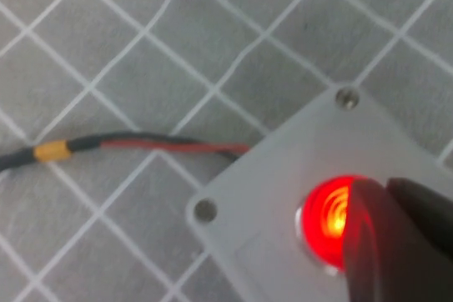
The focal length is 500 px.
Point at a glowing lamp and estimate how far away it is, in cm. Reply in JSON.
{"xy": [325, 218], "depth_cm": 14.0}
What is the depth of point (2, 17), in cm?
27.9
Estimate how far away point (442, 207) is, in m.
0.096
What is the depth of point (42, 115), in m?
0.257
